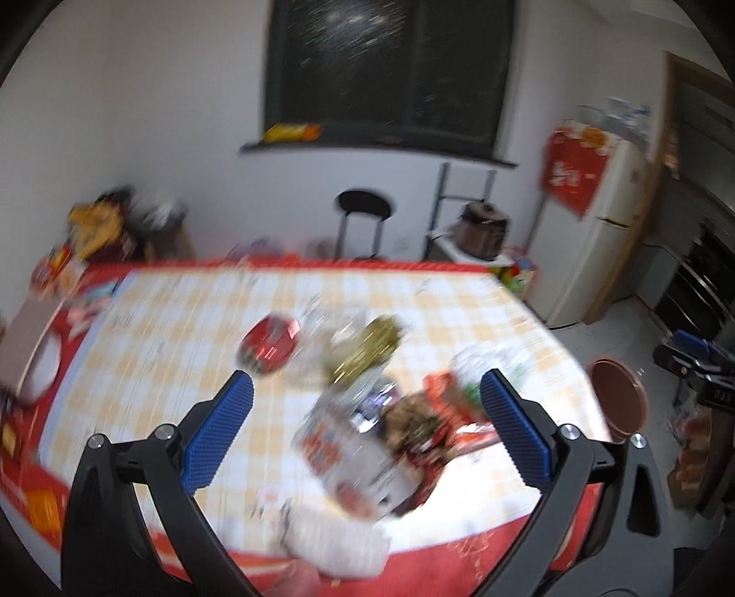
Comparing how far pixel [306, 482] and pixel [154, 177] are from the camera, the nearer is pixel [306, 482].
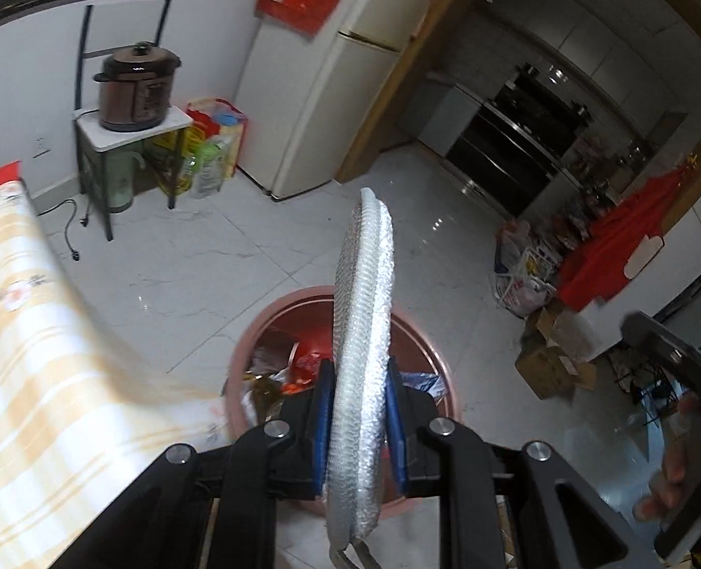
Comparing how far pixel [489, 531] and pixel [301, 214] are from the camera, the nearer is pixel [489, 531].
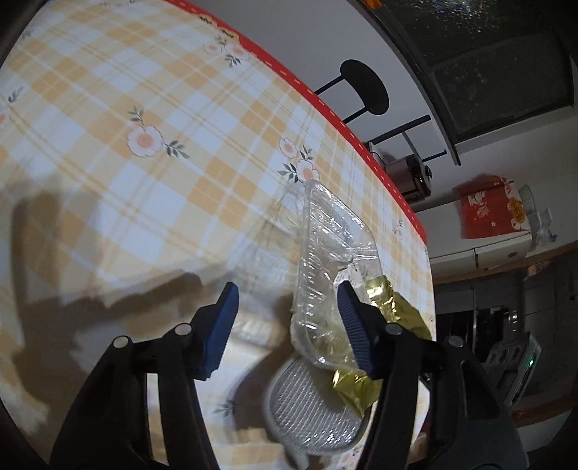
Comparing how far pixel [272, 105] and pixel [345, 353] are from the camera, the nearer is pixel [345, 353].
